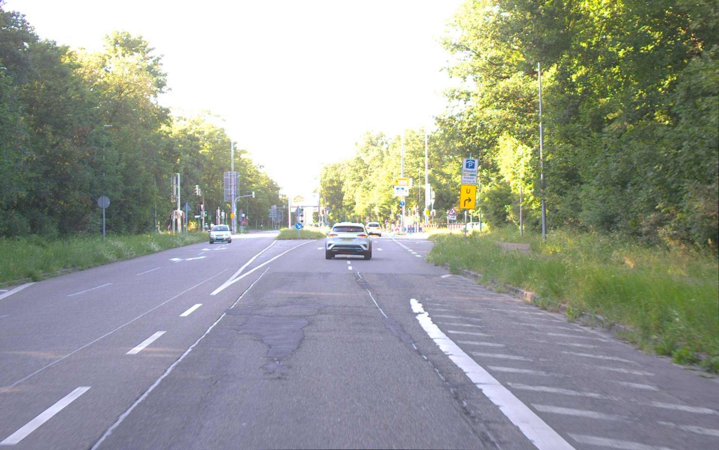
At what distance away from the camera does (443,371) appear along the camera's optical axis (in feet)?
45.1

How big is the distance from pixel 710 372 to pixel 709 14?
62.4ft

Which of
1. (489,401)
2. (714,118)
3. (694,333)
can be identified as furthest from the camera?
(714,118)

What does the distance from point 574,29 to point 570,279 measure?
594 inches

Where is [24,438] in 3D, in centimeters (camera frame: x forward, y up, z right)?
(920, -155, -238)

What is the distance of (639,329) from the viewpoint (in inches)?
714

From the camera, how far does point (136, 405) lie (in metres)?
10.9

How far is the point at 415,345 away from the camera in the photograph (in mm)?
16544

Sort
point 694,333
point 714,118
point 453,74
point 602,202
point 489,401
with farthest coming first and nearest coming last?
point 453,74
point 602,202
point 714,118
point 694,333
point 489,401

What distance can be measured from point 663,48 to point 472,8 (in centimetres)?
3518

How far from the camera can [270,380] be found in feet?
41.9

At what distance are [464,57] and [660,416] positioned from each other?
5958 cm

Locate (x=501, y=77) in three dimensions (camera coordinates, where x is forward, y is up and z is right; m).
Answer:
(67.08, 7.42, 7.56)

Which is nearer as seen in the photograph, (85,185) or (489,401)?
(489,401)

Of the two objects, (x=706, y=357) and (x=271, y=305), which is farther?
(x=271, y=305)

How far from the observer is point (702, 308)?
51.7 feet

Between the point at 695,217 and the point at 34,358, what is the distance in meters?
21.4

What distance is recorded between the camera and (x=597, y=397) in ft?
39.1

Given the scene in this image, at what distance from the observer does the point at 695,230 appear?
35388 mm

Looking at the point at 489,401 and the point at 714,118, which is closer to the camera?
the point at 489,401

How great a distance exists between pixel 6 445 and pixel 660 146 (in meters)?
31.1

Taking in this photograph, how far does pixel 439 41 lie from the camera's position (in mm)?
69535

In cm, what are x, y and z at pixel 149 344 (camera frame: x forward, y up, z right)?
(1627, -156, -264)
